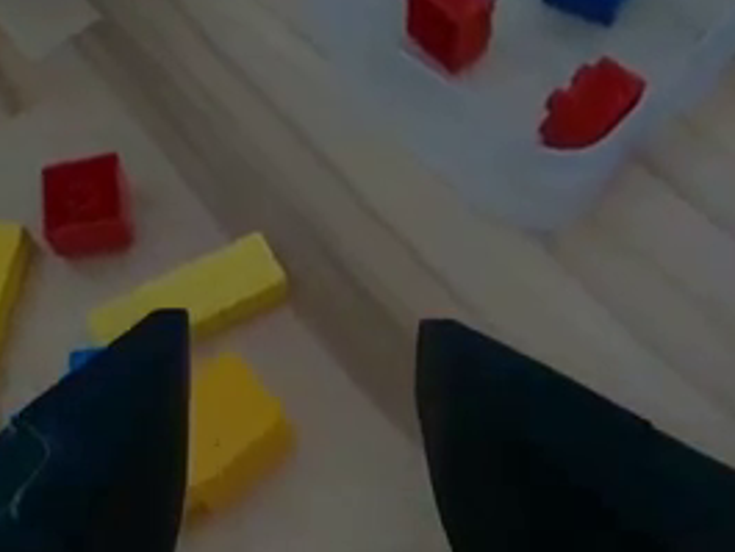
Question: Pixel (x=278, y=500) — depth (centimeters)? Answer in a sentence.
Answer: Pixel (x=278, y=500) appears at a camera distance of 31.0 centimeters.

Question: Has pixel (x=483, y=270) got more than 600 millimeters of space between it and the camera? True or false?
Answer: false

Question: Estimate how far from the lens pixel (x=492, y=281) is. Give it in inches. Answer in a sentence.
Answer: Seen from the camera, pixel (x=492, y=281) lies at a depth of 13.7 inches.

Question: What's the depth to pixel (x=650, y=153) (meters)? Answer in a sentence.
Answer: Along the camera's viewing axis, pixel (x=650, y=153) is 0.374 meters out.

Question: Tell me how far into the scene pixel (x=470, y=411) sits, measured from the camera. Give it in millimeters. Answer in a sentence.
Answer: Seen from the camera, pixel (x=470, y=411) lies at a depth of 91 millimeters.

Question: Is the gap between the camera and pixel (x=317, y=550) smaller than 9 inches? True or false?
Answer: false

